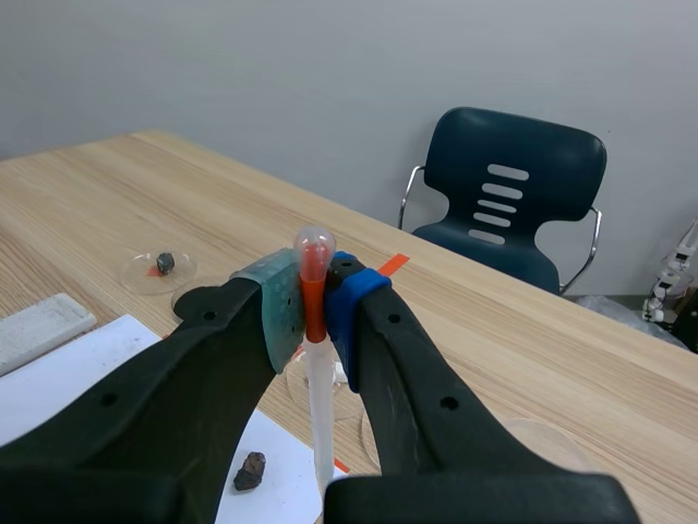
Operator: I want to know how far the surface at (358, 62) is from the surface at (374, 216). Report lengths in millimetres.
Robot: approx. 461 mm
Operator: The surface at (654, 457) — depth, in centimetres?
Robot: approx. 40 cm
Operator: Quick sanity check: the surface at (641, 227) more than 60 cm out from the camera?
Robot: yes
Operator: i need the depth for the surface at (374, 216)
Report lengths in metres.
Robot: approx. 1.36 m
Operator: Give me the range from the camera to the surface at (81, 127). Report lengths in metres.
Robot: approx. 1.12 m
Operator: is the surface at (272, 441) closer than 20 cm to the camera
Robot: no
